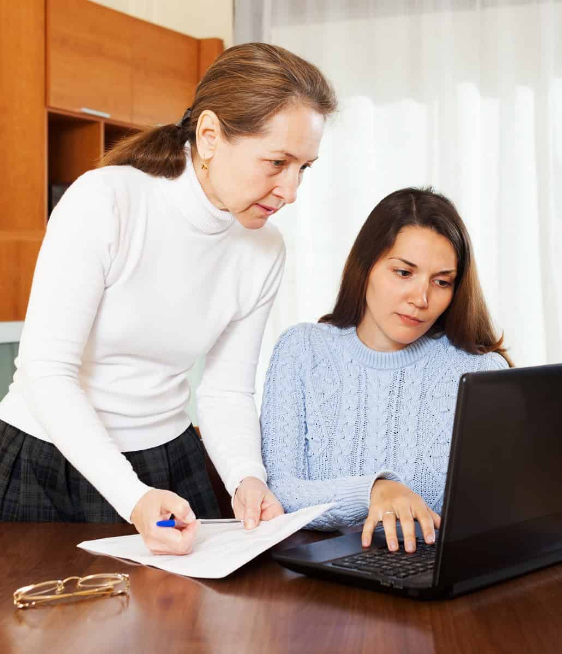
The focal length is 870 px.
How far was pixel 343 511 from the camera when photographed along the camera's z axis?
126 centimetres

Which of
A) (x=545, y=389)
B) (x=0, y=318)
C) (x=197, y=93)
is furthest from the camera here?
(x=0, y=318)

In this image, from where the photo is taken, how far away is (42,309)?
119 cm

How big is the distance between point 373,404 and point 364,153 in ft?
9.37

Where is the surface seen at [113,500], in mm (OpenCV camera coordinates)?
(-213, 221, 1107)

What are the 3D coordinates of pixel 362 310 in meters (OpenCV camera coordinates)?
(0.16, -0.03, 1.70)

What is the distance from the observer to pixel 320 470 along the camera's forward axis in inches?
61.9

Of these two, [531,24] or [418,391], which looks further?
[531,24]

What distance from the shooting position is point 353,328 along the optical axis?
1.72 meters

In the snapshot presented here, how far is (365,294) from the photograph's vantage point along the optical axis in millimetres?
1690

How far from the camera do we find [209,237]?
4.76 feet

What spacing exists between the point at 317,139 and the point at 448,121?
3.04 m

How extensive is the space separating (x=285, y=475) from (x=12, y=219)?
2321 millimetres

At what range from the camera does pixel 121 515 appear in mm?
1118

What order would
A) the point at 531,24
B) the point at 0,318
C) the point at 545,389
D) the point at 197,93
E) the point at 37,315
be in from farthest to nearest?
the point at 531,24, the point at 0,318, the point at 197,93, the point at 37,315, the point at 545,389

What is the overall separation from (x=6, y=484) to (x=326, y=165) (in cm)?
312

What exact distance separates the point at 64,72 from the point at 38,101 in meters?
0.18

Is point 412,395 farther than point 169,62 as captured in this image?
No

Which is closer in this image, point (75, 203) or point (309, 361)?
point (75, 203)

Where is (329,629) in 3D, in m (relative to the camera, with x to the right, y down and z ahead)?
(0.05, 0.28, 0.81)

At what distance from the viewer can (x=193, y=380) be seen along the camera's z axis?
3.58 metres

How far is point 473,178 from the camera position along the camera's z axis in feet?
13.4

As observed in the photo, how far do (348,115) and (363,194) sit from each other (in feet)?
1.30
